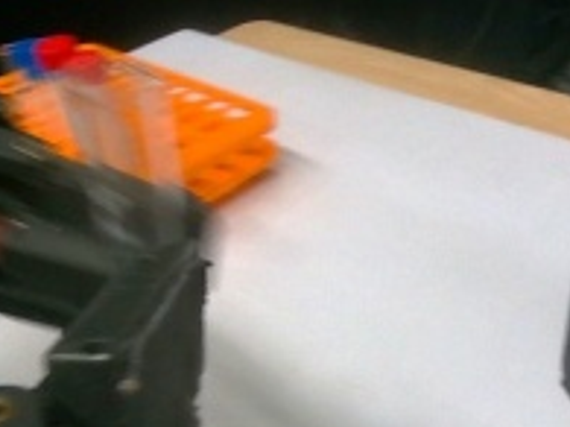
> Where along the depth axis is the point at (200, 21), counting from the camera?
Roughly 1504 mm from the viewpoint.
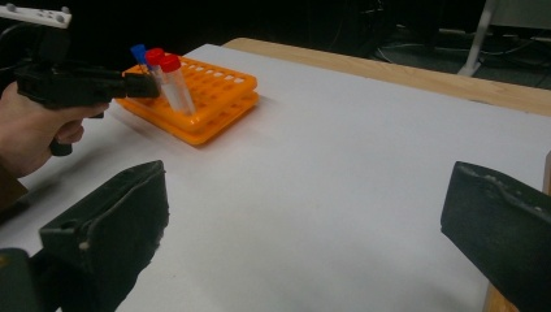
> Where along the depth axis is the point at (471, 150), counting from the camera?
Roughly 295 mm from the viewpoint.
